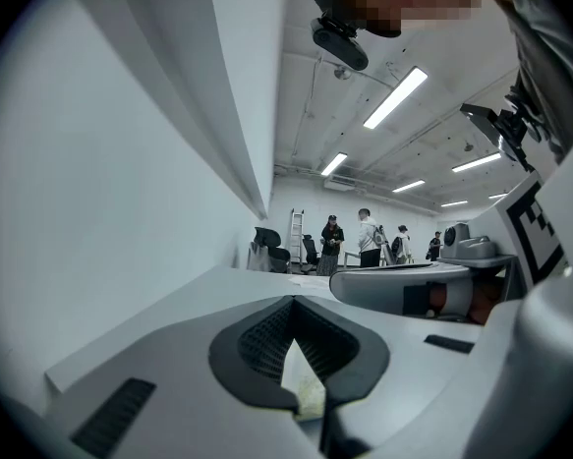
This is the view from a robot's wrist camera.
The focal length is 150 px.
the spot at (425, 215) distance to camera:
489 centimeters
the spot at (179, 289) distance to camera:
51 centimeters
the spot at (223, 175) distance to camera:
91 centimeters
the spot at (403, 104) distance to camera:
159 centimeters
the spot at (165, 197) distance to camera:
41 centimeters
